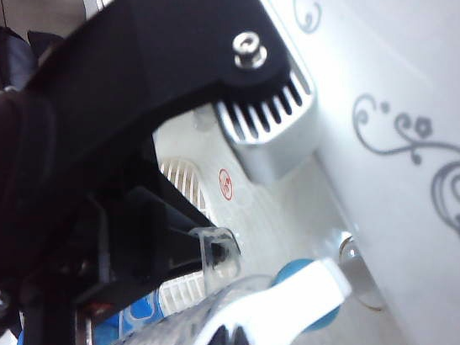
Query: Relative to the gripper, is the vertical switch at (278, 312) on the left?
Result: no
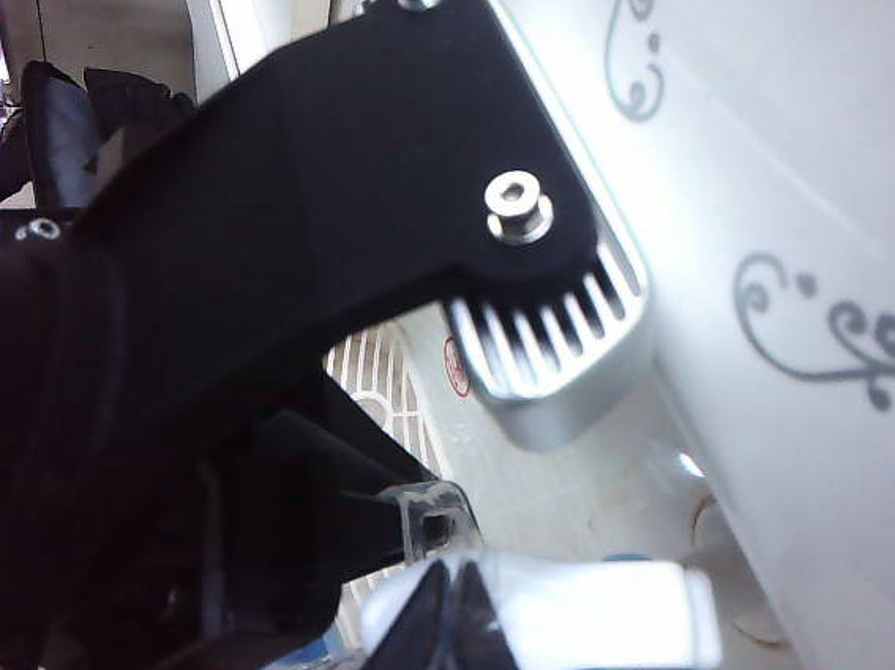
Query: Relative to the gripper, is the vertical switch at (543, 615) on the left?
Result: no
